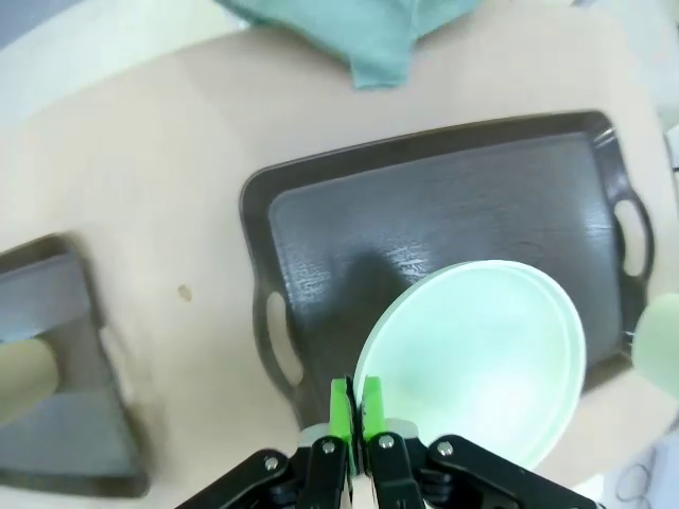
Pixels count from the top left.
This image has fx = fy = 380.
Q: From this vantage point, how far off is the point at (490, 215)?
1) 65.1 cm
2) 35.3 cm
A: 2
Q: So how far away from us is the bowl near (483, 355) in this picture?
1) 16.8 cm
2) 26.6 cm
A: 1
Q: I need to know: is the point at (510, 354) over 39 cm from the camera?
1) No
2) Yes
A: 1
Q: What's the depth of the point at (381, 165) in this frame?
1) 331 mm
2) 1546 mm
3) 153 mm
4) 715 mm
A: 1
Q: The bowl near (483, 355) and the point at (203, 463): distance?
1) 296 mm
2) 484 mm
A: 1
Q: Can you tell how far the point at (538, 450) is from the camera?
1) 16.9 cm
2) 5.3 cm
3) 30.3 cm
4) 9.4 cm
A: 1
